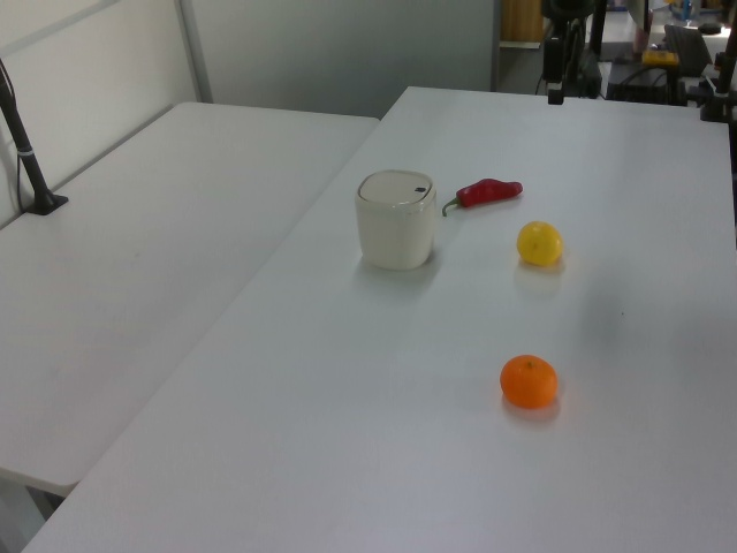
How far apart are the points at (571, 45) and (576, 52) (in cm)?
7.2
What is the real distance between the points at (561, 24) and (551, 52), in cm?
4.1
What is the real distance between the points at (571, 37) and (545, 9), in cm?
5.4
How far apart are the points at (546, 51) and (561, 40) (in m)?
0.024
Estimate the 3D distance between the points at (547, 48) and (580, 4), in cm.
7.1
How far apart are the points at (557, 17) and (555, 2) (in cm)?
2.0
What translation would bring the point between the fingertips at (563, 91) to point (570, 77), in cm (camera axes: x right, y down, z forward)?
1.7, -2.7, 2.3
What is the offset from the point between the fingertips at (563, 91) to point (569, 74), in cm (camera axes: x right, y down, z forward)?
1.5, -3.2, 2.1
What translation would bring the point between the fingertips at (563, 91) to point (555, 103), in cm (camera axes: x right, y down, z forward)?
-2.1, 2.5, -3.2
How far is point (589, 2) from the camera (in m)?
0.949
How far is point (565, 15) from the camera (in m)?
0.954
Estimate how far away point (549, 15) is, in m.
0.967
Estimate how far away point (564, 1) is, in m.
0.944
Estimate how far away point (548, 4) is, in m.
0.959
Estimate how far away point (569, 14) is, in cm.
95.2
